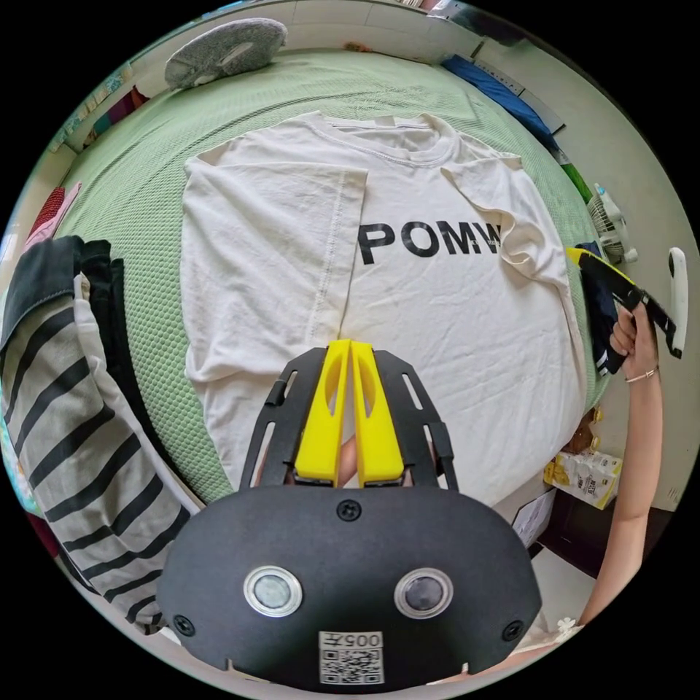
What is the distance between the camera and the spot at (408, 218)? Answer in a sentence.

From the lens, the spot at (408, 218) is about 184 millimetres away.

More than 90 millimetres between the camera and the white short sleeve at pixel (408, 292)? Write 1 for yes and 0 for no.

1

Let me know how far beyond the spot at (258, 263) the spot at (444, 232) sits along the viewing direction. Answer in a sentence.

Measured from the camera, the spot at (444, 232) sits behind the spot at (258, 263) by 34 millimetres.

